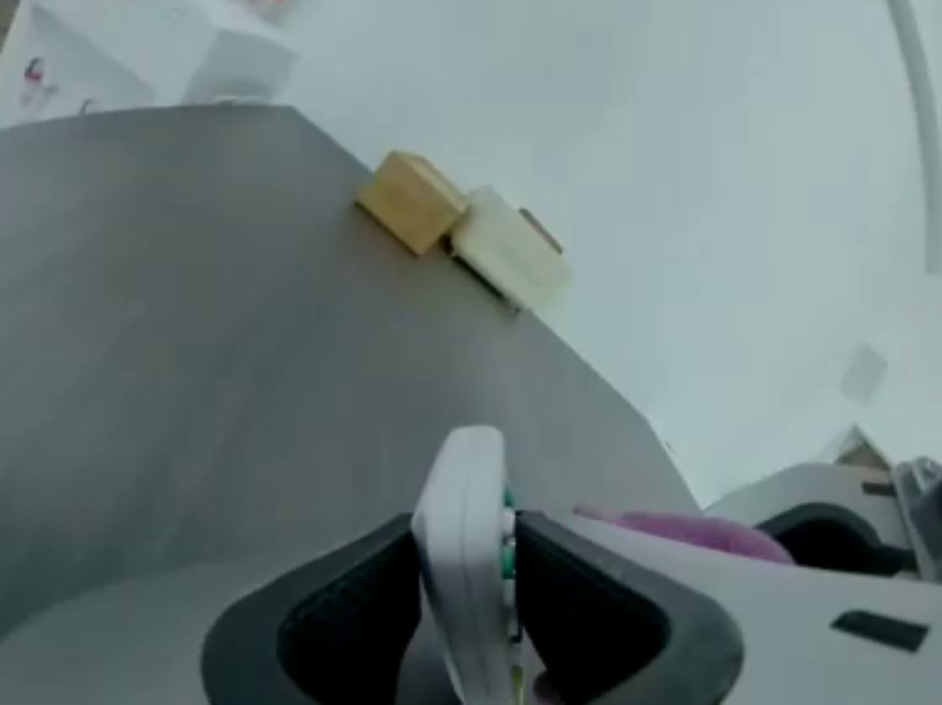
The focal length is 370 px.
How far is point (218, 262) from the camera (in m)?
0.19
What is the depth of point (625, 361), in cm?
91.9
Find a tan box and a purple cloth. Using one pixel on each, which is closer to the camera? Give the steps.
Tan box: at (413, 200), depth ≈ 44.6 cm
Purple cloth: at (708, 533), depth ≈ 8.5 cm
Compare the depths: 8.5 < 44.6
Closer to the camera: purple cloth
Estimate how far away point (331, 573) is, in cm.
6.1
